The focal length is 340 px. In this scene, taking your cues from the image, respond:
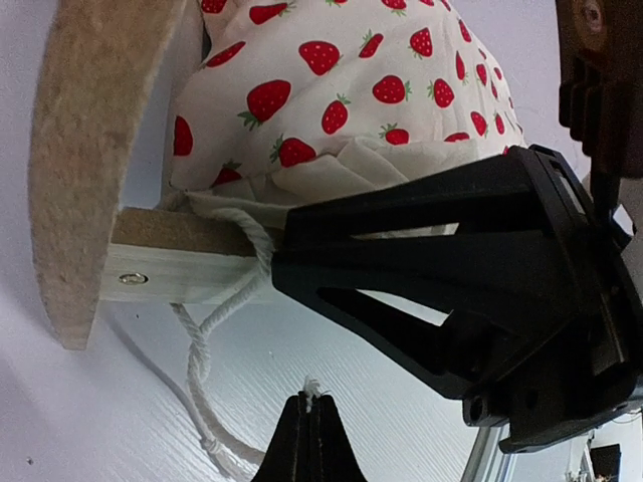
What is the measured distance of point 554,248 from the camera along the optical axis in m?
0.073

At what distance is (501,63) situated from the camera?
55.3cm

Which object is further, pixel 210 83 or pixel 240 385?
pixel 240 385

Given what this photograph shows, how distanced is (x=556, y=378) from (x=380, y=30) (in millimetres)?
152

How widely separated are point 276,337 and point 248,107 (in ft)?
0.577

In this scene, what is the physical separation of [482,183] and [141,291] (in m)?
0.117

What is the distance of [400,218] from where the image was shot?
9.8cm

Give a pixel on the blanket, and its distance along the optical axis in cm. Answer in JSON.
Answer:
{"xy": [333, 91], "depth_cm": 13.6}

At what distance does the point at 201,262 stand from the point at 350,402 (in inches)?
8.50

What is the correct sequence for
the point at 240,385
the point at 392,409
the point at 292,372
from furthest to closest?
the point at 392,409, the point at 292,372, the point at 240,385

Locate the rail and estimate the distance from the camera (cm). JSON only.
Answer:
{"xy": [190, 262], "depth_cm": 9.8}

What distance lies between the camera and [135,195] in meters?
0.214

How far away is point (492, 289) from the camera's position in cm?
7.1

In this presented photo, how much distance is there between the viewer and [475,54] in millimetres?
187

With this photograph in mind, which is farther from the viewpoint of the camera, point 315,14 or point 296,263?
point 315,14

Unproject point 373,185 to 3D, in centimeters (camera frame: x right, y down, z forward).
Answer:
(2.5, -2.0, 13.6)

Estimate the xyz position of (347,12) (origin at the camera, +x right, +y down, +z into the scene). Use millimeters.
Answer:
(15, -94, 124)

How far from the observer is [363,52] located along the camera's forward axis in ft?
0.444

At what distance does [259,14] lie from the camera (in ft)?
0.397
